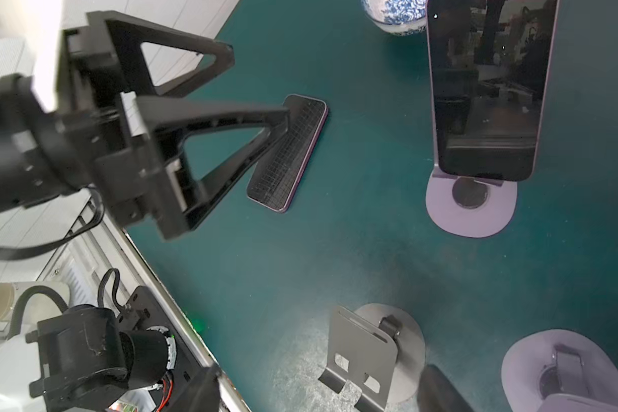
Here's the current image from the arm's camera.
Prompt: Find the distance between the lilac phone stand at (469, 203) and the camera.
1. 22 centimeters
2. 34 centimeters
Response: 2

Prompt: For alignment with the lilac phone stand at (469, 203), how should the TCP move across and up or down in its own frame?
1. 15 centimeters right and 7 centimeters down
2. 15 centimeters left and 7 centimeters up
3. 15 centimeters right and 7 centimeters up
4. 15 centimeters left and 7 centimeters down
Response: 1

